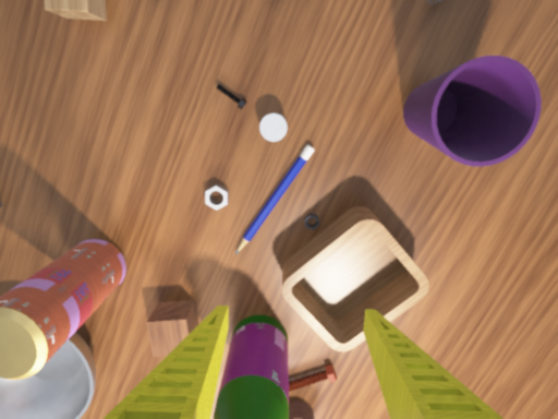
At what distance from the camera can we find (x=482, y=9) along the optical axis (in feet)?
1.01

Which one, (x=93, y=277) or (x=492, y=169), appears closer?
(x=93, y=277)

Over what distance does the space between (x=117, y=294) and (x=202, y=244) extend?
0.331 ft

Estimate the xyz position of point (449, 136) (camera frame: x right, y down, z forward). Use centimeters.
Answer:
(13.8, -5.9, 31.3)

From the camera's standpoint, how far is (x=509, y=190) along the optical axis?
346 millimetres

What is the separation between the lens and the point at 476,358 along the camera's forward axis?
1.285 ft

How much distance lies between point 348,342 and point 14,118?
0.35m

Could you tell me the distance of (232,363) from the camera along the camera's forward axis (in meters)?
0.32

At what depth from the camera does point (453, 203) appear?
1.150ft

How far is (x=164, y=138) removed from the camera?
0.34 m

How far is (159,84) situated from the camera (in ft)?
1.08

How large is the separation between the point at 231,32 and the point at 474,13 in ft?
0.64

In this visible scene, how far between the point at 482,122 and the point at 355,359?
25.2cm

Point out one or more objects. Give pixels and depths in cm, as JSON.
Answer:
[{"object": "bottle", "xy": [255, 372], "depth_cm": 30.1}, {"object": "pencil", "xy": [276, 195], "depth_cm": 34.4}, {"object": "cap", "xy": [273, 127], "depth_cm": 31.6}, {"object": "cup", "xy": [476, 110], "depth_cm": 29.7}, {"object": "bolt", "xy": [232, 96], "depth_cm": 32.4}, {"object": "nut", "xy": [312, 226], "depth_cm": 35.4}]

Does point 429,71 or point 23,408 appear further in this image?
point 23,408

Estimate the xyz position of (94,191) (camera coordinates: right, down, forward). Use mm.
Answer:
(-169, -16, 354)

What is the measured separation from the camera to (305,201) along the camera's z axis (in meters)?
0.35

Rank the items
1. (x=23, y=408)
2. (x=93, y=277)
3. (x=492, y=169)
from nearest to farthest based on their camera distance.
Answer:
(x=93, y=277) < (x=492, y=169) < (x=23, y=408)
